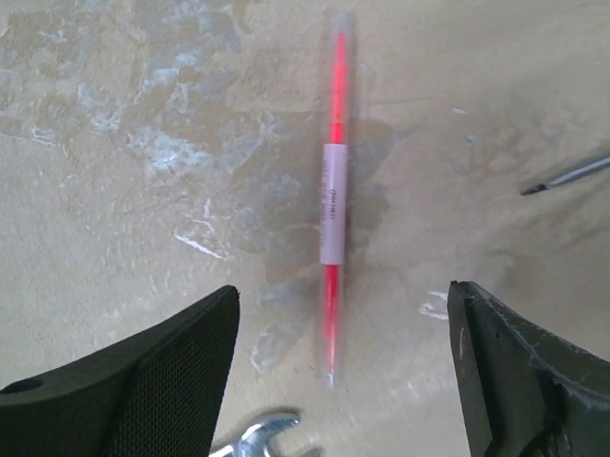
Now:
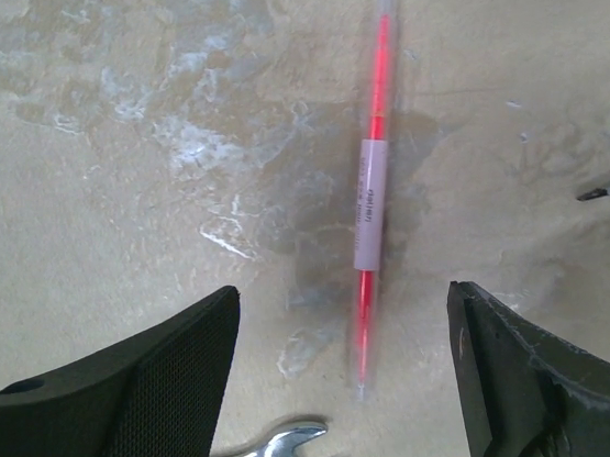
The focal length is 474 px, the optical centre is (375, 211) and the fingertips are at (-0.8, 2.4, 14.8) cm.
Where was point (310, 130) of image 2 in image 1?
[276, 137]
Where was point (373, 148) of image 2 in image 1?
[334, 152]
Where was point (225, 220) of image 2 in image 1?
[198, 222]
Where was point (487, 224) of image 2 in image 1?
[441, 220]
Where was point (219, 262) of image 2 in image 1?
[192, 262]
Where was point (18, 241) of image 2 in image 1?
out of view
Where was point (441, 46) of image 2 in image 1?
[393, 60]
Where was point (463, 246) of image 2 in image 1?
[421, 240]
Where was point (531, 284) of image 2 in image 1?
[484, 273]
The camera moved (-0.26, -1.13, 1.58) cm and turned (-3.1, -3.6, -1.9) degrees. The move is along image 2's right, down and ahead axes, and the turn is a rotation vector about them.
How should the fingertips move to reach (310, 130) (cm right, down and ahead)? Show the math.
Same point in image 1: (276, 137)
Lens distortion: small
Without the rotation = (276, 137) rotated by (3.1, 3.6, 1.9) degrees = (309, 109)
Disparity in y = 109 − 130 = -21 px
Pixels from centre = 109 − 211 = -102 px
Depth = (focal length × move down − pixels from centre × move ahead) ÷ disparity = (474 × (-1.13) − (-102) × 1.58) ÷ (-21) = (-535.62 − (-161.16)) ÷ (-21) = -374.46 ÷ (-21) = 17.8 cm
Right of the camera = (x − centre x) × depth ÷ focal length = (310 − 375) × 17.8 ÷ 474 = -2.4 cm
Down from the camera = (y − centre y) × depth ÷ focal length = (130 − 211) × 17.8 ÷ 474 = -3.0 cm
From the fingertips = (right, down, depth) − fingertips = (-2.4, -3.0, 17.8) − (-0.8, 2.4, 14.8) = (-1.6, -5.4, 3.0) cm
Between the fingers? no
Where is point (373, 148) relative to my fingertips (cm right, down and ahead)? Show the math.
Same point in image 1: (334, 152)
Lens distortion: small
Without the rotation = (334, 152) rotated by (3.1, 3.6, 1.9) degrees = (366, 125)
Disparity in y = 125 − 148 = -23 px
Pixels from centre = 125 − 211 = -86 px
Depth = (focal length × move down − pixels from centre × move ahead) ÷ disparity = (474 × (-1.13) − (-86) × 1.58) ÷ (-23) = (-535.62 − (-135.88)) ÷ (-23) = -399.74 ÷ (-23) = 17.4 cm
Right of the camera = (x − centre x) × depth ÷ focal length = (373 − 375) × 17.4 ÷ 474 = -0.1 cm
Down from the camera = (y − centre y) × depth ÷ focal length = (148 − 211) × 17.4 ÷ 474 = -2.3 cm
From the fingertips = (right, down, depth) − fingertips = (-0.1, -2.3, 17.4) − (-0.8, 2.4, 14.8) = (0.7, -4.7, 2.6) cm
Between the fingers? no
